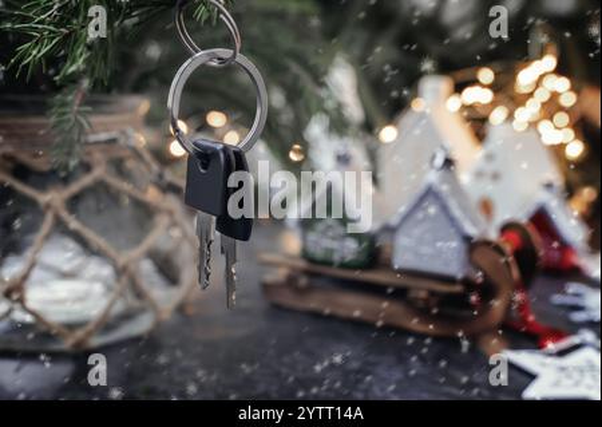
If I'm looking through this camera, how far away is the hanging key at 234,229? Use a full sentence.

The camera sees the hanging key at 234,229 at a depth of 0.347m.

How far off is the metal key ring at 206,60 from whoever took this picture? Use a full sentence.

The camera's distance to the metal key ring at 206,60 comes out to 0.346m.

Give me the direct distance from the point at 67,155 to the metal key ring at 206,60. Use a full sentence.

The real-world distance between the point at 67,155 and the metal key ring at 206,60 is approximately 0.154m.

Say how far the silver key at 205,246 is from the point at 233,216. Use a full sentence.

The real-world distance between the silver key at 205,246 and the point at 233,216 is approximately 0.021m.

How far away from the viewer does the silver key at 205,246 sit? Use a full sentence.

As far as I can tell, the silver key at 205,246 is 0.363m from the camera.

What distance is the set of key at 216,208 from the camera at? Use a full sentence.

The set of key at 216,208 lies at roughly 0.348m from the camera.

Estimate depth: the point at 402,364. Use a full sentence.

The z-distance from the camera to the point at 402,364 is 0.533m.

